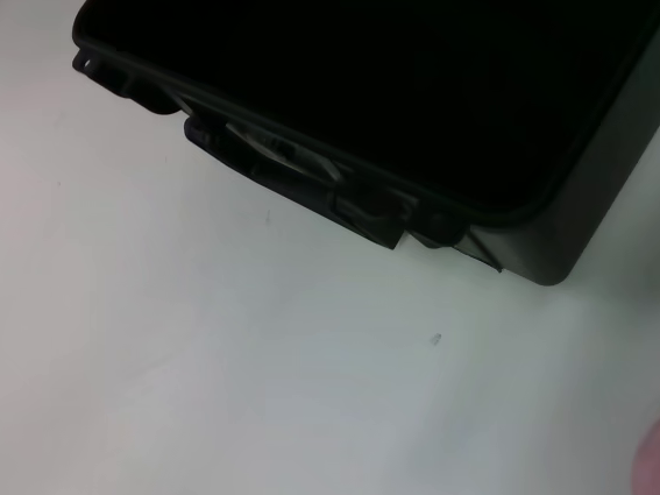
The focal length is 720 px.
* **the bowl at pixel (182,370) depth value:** bowl not found
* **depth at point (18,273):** 0.449 meters
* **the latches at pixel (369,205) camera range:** 0.267 meters
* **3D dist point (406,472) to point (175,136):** 0.238 meters
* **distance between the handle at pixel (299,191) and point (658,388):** 0.179 meters
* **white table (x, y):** (201,384)
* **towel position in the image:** not in frame
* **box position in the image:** (433,82)
